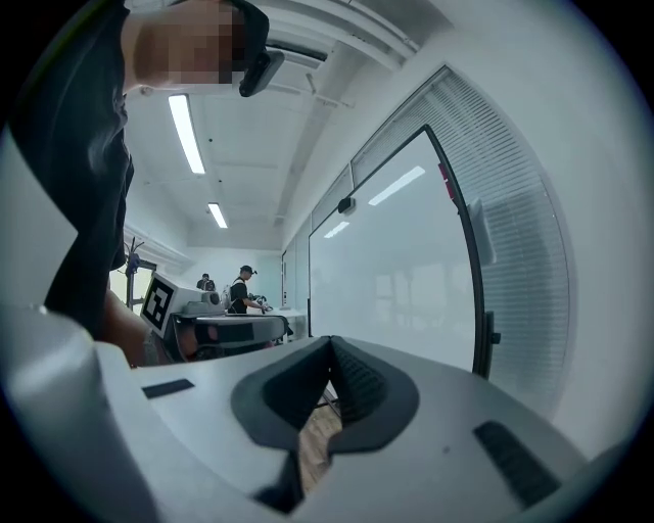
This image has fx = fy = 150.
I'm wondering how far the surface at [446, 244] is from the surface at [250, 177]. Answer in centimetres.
345.1 cm
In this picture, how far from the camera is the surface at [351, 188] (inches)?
53.3 in
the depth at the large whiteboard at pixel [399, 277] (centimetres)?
50.0 cm
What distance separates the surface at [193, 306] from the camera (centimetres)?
15.7 cm
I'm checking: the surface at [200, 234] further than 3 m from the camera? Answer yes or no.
Yes
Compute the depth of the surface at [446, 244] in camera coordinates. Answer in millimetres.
349 mm
